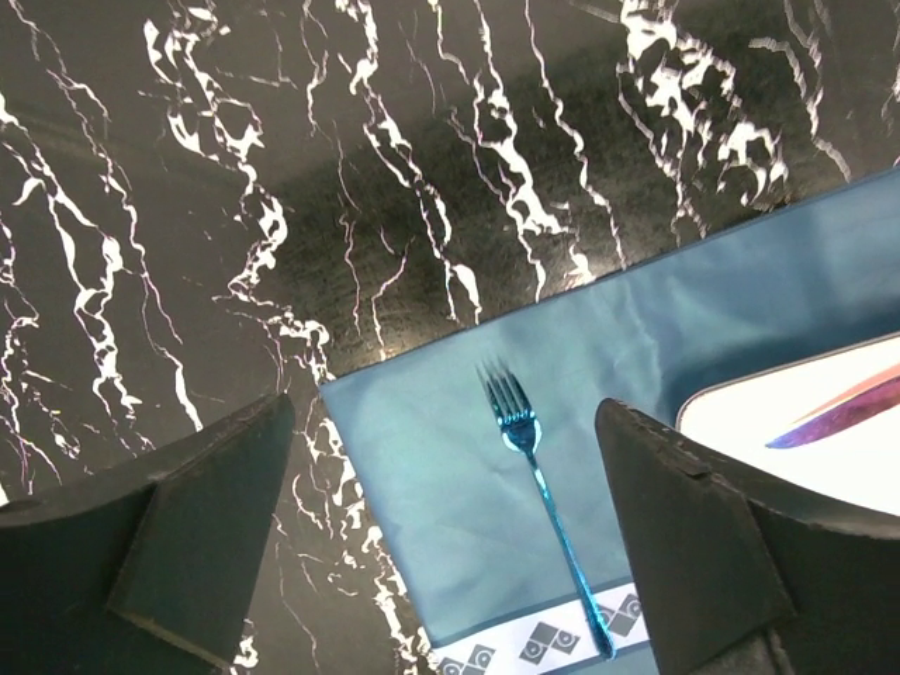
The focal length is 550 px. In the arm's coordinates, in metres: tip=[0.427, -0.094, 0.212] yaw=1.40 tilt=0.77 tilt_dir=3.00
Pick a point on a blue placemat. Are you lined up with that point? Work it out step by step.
Blue placemat: pixel (795, 284)
Where the gripper would land if lowered vertically: (455, 343)
Offset right in the picture ≈ 0.206 m
Offset up in the picture ≈ 0.040 m
Picture right, in the arm's axes = (cos(yaw), sin(yaw)) = (cos(1.40), sin(1.40)) = (0.170, 0.985)
Picture up, in the arm's axes = (-sin(yaw), cos(yaw)) = (-0.985, 0.170)
Move = offset right * picture right + offset up * picture up = 0.206 * (0.170, 0.985) + 0.040 * (-0.985, 0.170) = (-0.004, 0.210) m
Goal = tip + move = (0.427, -0.094) + (-0.004, 0.210) = (0.423, 0.116) m
Length of the move = sqrt((-0.004)^2 + 0.210^2) = 0.210 m
Lined up (within 0.02 m)? 0.210 >= 0.02, so no
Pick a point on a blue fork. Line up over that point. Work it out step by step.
Blue fork: pixel (516, 421)
Where the gripper would land if lowered vertically: (455, 343)
Offset right in the picture ≈ 0.040 m
Offset up in the picture ≈ -0.049 m
Picture right, in the arm's axes = (cos(yaw), sin(yaw)) = (cos(1.40), sin(1.40)) = (0.170, 0.985)
Picture up, in the arm's axes = (-sin(yaw), cos(yaw)) = (-0.985, 0.170)
Move = offset right * picture right + offset up * picture up = 0.040 * (0.170, 0.985) + (-0.049) * (-0.985, 0.170) = (0.055, 0.031) m
Goal = tip + move = (0.427, -0.094) + (0.055, 0.031) = (0.482, -0.063) m
Length of the move = sqrt(0.055^2 + 0.031^2) = 0.063 m
Lined up before moving (within 0.02 m)? 0.063 >= 0.02, so no
